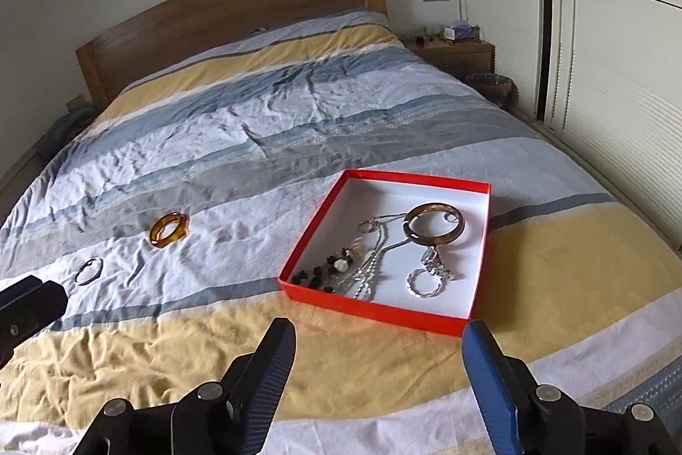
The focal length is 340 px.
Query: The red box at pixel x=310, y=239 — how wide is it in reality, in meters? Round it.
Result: 0.21 m
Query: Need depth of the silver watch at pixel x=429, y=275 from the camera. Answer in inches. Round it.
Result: 15 in
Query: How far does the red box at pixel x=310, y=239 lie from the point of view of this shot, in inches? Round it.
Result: 16 in
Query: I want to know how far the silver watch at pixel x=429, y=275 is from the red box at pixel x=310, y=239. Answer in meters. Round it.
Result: 0.15 m
